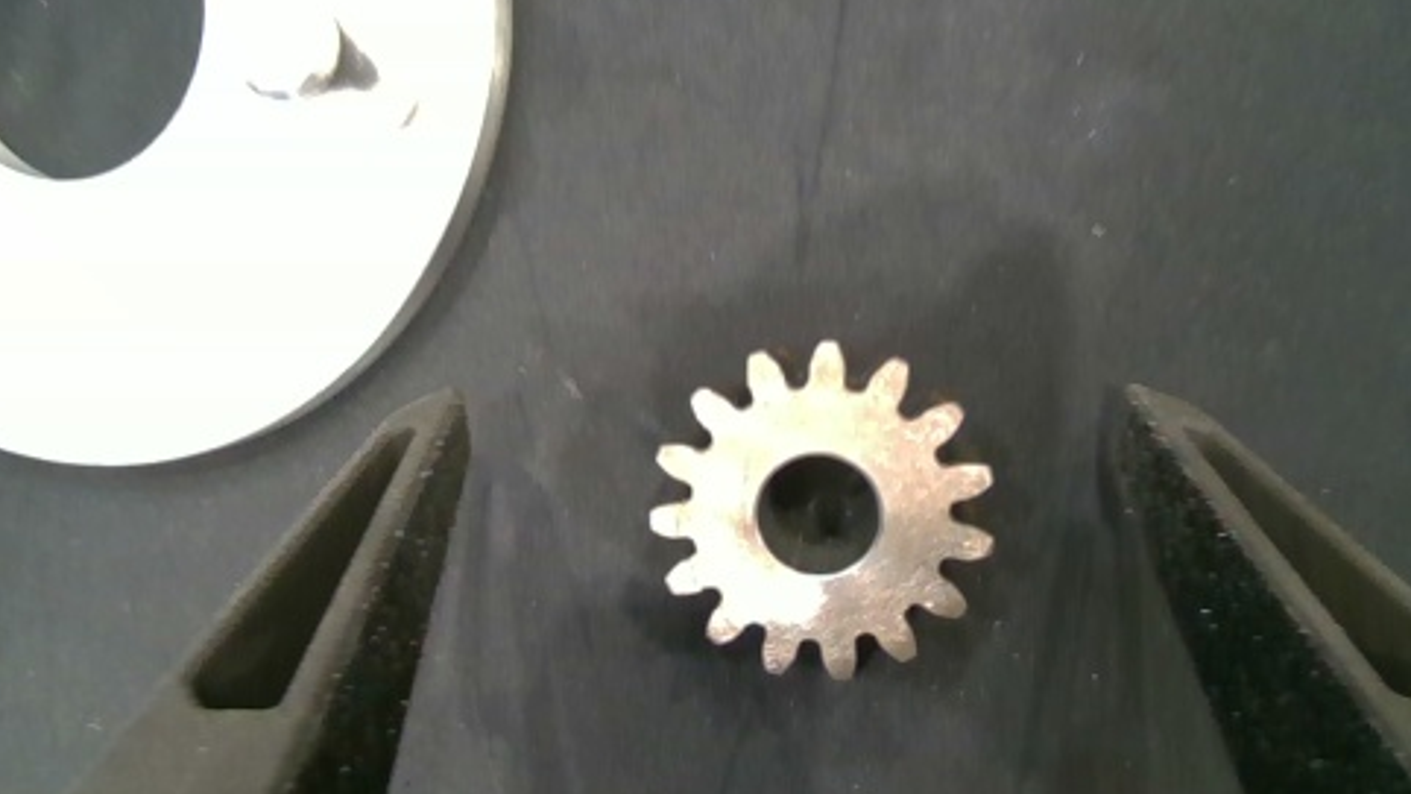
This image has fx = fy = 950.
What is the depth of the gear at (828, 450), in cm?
12.9
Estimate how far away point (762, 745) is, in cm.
14.9
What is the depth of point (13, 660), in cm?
17.0
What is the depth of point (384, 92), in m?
0.136
